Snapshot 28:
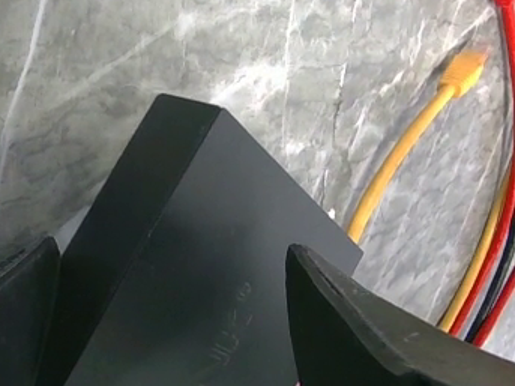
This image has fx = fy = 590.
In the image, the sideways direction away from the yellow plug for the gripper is left.
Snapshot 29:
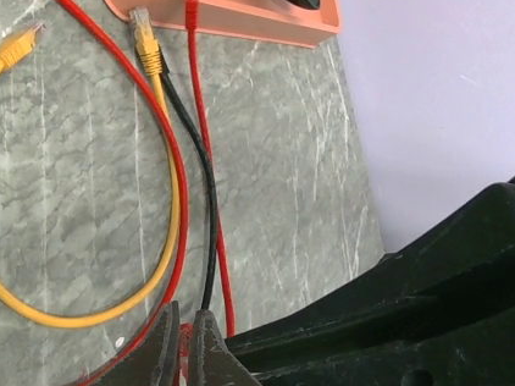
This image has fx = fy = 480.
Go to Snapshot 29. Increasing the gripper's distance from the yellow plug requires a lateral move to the right.
